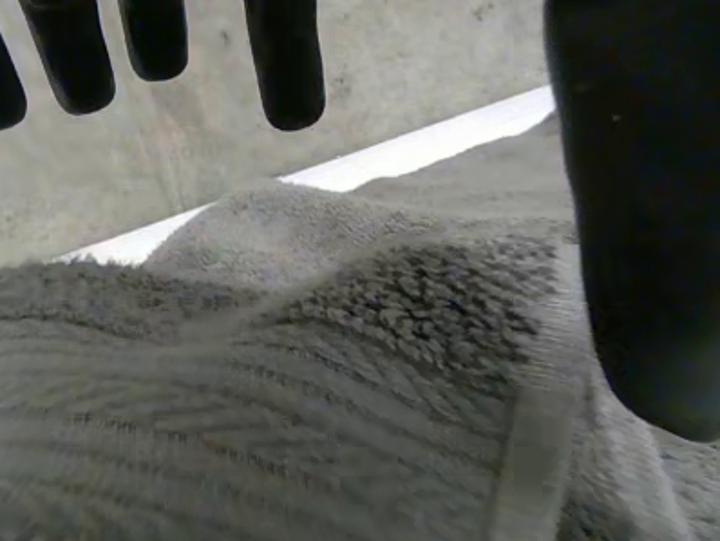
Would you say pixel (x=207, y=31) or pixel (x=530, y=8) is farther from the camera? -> pixel (x=530, y=8)
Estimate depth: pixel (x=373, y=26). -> 0.776 metres
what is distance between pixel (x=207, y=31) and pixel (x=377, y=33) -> 0.193 metres
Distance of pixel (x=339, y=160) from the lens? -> 0.756 metres
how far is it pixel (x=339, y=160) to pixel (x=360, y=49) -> 0.125 metres
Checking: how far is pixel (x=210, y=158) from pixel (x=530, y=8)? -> 0.442 metres
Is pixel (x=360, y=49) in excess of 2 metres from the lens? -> nope
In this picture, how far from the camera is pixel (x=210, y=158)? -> 0.707 metres
